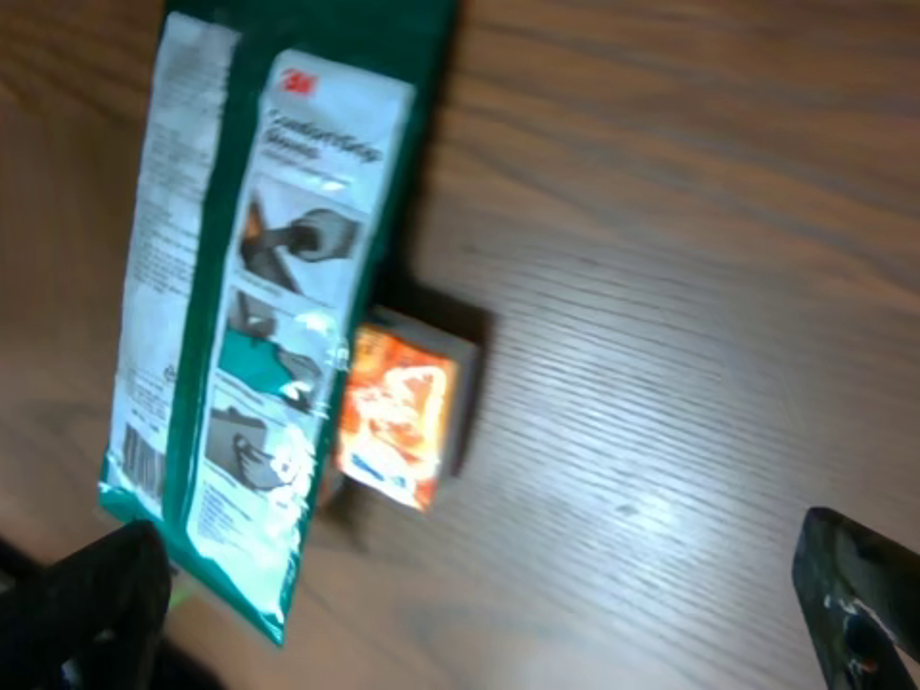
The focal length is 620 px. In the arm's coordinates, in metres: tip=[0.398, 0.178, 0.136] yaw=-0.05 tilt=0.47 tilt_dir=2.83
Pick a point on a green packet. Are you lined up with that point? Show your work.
Green packet: at (294, 83)
Spot straight below the gripper: (655, 328)
Gap right in the picture ~ -0.136 m
Gap up in the picture ~ 0.083 m
Picture right, in the arm's axes = (cos(yaw), sin(yaw)) = (cos(-0.05), sin(-0.05)) = (0.999, -0.050)
Picture up, in the arm's axes = (-sin(yaw), cos(yaw)) = (0.050, 0.999)
Move = gap right * picture right + gap up * picture up = -0.136 * (0.999, -0.050) + 0.083 * (0.050, 0.999) = (-0.132, 0.090) m
Target = tip + move = (0.398, 0.178) + (-0.132, 0.090) = (0.266, 0.268) m
Length of the move = sqrt((-0.132)**2 + 0.090**2) = 0.160 m
Lined up (within 0.02 m)? 0.160 >= 0.02, so no
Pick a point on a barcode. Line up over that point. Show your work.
Barcode: at (140, 459)
Spot straight below the gripper: (655, 328)
Gap right in the picture ~ -0.239 m
Gap up in the picture ~ -0.091 m
Picture right, in the arm's axes = (cos(yaw), sin(yaw)) = (cos(-0.05), sin(-0.05)) = (0.999, -0.050)
Picture up, in the arm's axes = (-sin(yaw), cos(yaw)) = (0.050, 0.999)
Move = gap right * picture right + gap up * picture up = -0.239 * (0.999, -0.050) + (-0.091) * (0.050, 0.999) = (-0.243, -0.079) m
Target = tip + move = (0.398, 0.178) + (-0.243, -0.079) = (0.155, 0.099) m
Length of the move = sqrt((-0.243)**2 + (-0.079)**2) = 0.256 m
Lined up to begin with (within 0.02 m)? 0.256 >= 0.02, so no
